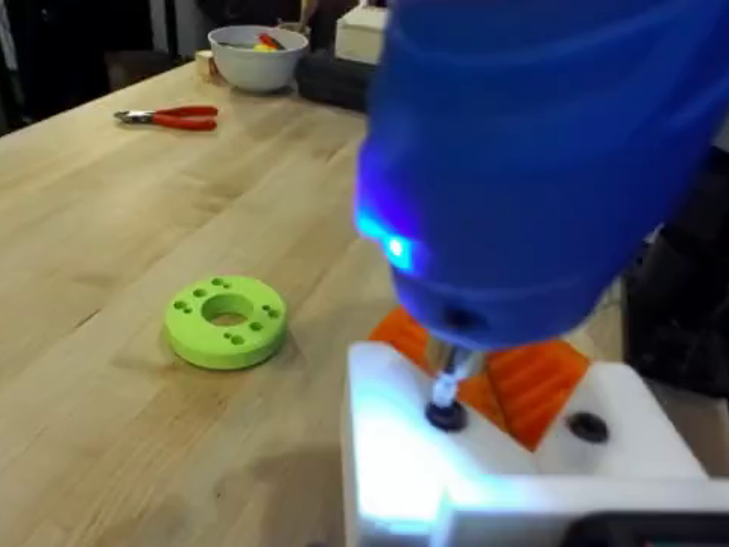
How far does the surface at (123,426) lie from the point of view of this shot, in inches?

about 12.8 inches

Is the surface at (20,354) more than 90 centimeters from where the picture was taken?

no

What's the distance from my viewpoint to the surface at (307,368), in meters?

about 0.384 meters

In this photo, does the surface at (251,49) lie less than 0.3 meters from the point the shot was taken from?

no

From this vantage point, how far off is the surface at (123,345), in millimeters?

about 380 millimeters

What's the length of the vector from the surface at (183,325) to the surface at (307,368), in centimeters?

about 9.1 centimeters

